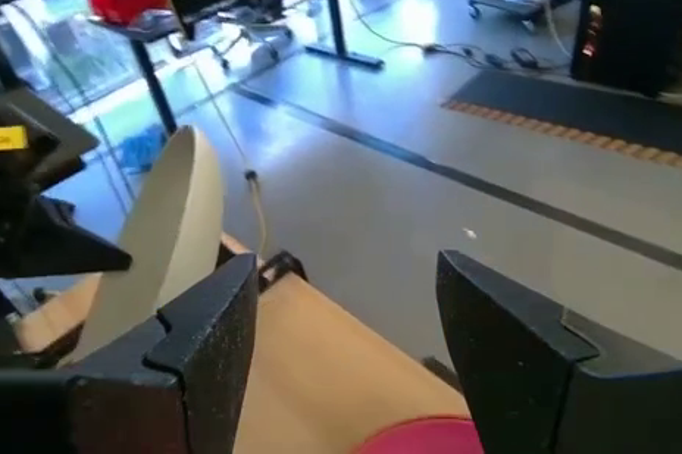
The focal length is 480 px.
[request] Would you say the end effector should go up or down, in its camera view, to point directly at the round matte magenta plate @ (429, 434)?
[reply] down
[request] How far should the end effector advance along its axis to be level with the round matte magenta plate?
[reply] 16.8 centimetres
[request] how much to nudge the hand left or right for the round matte magenta plate
[reply] right: 8.2 centimetres
